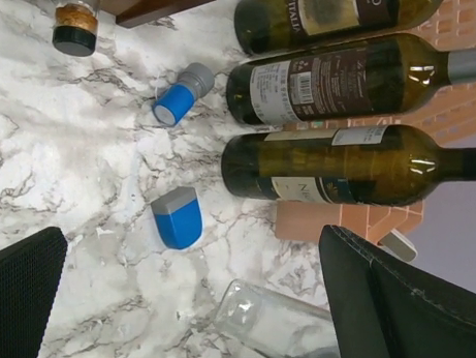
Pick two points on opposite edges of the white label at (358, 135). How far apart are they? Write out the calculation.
Real size ≈ 4.3 cm
Opposite edges: (333, 137), (382, 134)
Apparent size = √((382 − 333)² + (137 − 134)²) = 49 px
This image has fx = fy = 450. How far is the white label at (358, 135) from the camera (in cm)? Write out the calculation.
Depth = focal length × real size ÷ apparent size = 450 × 4.3 ÷ 49 = 39.5 cm
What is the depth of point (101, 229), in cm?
37.9
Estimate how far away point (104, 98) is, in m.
0.379
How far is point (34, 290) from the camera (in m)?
0.121
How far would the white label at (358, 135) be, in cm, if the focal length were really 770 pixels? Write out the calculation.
Depth = focal length × real size ÷ apparent size = 770 × 4.3 ÷ 49 = 67.6 cm
